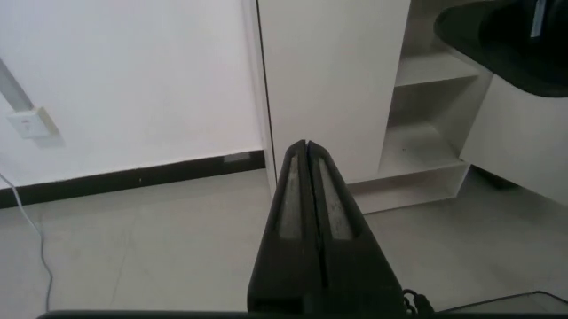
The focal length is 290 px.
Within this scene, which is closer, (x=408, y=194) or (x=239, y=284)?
(x=239, y=284)

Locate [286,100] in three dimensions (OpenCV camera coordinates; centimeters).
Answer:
(0.7, -10.7, 51.2)

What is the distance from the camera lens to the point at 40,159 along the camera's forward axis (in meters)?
0.76

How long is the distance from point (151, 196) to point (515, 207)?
995 millimetres

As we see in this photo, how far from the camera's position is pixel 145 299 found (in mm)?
634

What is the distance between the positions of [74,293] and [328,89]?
0.71m

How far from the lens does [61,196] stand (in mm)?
824

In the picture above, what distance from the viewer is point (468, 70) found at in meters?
0.63

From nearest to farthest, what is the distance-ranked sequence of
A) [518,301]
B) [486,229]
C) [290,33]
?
1. [290,33]
2. [518,301]
3. [486,229]

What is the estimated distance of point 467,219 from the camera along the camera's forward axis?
74.9 centimetres

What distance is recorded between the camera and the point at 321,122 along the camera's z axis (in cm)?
55.7

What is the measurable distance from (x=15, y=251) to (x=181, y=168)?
0.45 meters

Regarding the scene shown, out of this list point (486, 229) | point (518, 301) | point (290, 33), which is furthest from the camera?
point (486, 229)

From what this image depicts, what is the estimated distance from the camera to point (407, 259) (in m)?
0.68

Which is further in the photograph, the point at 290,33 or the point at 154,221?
the point at 154,221

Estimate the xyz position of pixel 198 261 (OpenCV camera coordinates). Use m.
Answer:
(-0.199, 0.238, 0.692)

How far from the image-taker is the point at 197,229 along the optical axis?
75.5cm

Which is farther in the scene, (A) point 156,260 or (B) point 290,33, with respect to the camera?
(A) point 156,260

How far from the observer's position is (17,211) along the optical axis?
2.682 ft

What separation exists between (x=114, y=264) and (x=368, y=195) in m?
0.67

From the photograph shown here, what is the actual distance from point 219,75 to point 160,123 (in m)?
0.20

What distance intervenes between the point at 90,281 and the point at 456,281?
0.82 meters

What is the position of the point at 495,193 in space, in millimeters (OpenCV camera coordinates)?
(592, 89, 803)
